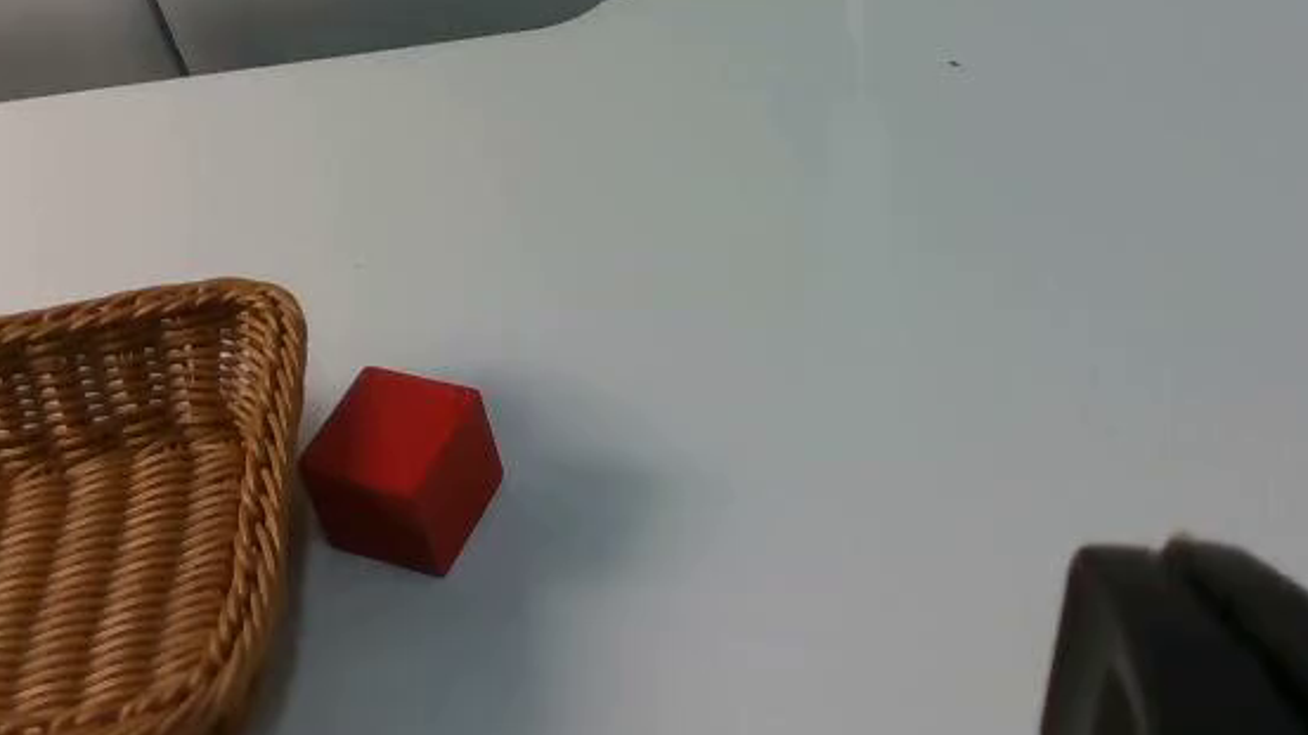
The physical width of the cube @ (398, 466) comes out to 7.3 cm.
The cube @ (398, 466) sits 49.1 cm from the camera.
